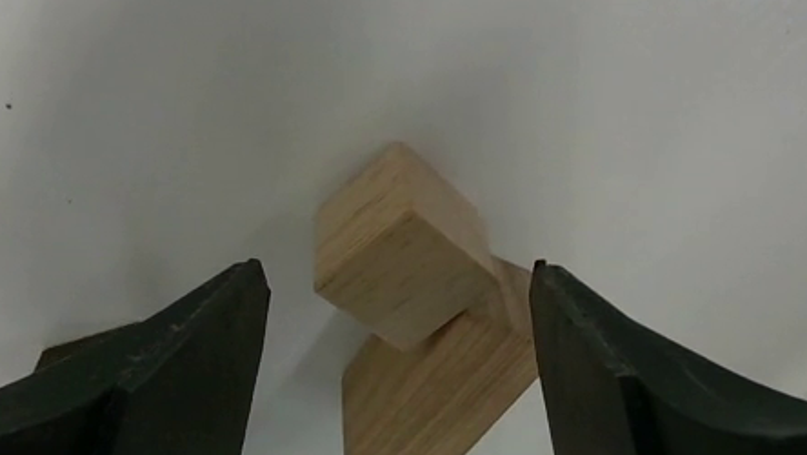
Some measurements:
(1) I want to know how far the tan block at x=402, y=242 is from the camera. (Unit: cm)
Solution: about 15.0 centimeters
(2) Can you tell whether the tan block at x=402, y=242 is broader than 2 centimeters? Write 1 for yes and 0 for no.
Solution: 1
